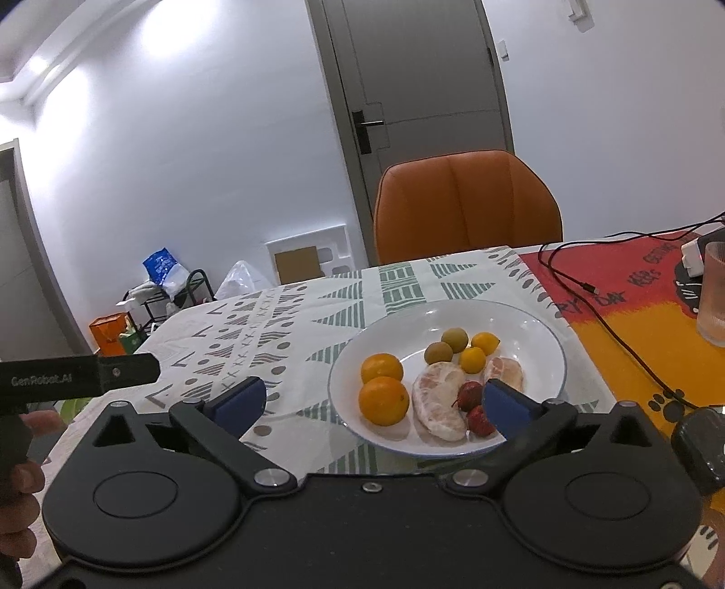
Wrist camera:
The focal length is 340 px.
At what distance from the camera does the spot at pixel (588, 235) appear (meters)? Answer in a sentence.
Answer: The distance from the camera to the spot at pixel (588, 235) is 1.0 m.
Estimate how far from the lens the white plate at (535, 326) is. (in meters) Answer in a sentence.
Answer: The distance between the lens and the white plate at (535, 326) is 0.3 m.
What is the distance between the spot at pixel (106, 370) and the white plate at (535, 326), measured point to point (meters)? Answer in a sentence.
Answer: The 3D distance between the spot at pixel (106, 370) and the white plate at (535, 326) comes to 0.3 m.
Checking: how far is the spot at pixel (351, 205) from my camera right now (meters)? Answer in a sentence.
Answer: The camera sees the spot at pixel (351, 205) at a depth of 1.7 m.
